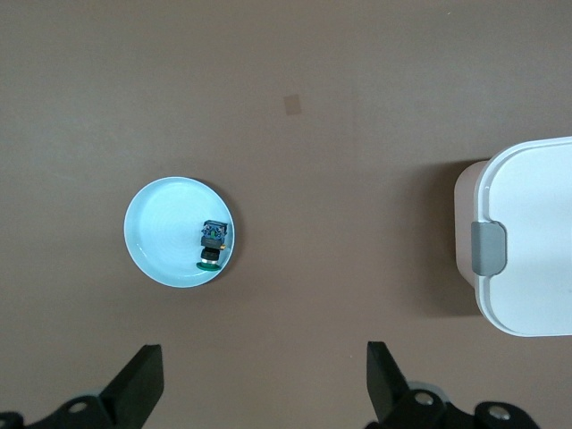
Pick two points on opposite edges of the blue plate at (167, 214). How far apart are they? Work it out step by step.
True size ≈ 18.4 cm
Edge pixels: (179, 177), (179, 287)
Apparent size = 287 − 177 = 110 px
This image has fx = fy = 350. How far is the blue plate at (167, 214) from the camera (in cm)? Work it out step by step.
Depth = focal length × true size / apparent size = 350 × 18.4 / 110 = 58.5 cm
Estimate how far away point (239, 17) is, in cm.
52.9
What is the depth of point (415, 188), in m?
0.55
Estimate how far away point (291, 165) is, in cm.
55.8
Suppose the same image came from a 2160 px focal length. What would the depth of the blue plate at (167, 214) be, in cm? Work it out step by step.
Depth = focal length × true size / apparent size = 2160 × 18.4 / 110 = 361.3 cm
